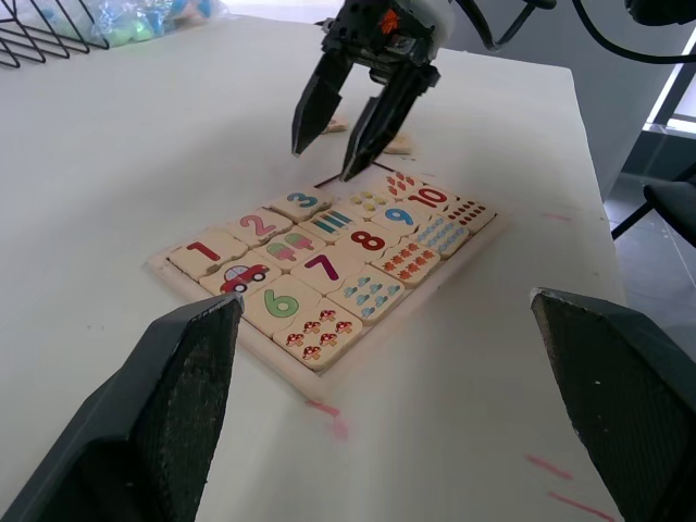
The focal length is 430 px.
what is distance of the point at x=321, y=402 to the camera
Give it in millimeters.
About 176 mm.
Estimate how far from the lens the point at x=387, y=234 is. Give it in millimeters.
Looks like 266 mm.
If I'm looking through this camera, how far away is the red car @ x=244, y=277 (millimeters)? Write "skip" for anything that's not in the picture.
225 mm.
